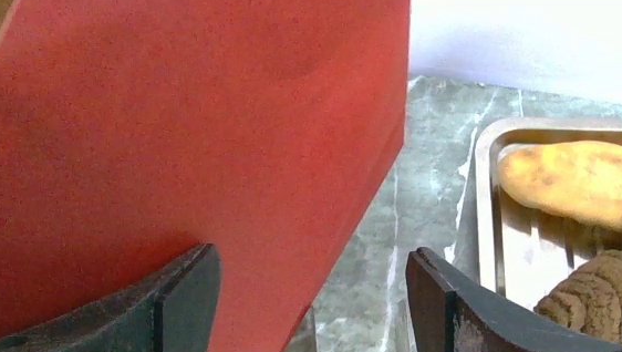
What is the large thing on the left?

It's a big, plain red object with a flat, smooth side, possibly a box.

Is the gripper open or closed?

It's open.

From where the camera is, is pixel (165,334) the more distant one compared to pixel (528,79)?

no

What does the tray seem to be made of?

It seems to be made of shiny metal.

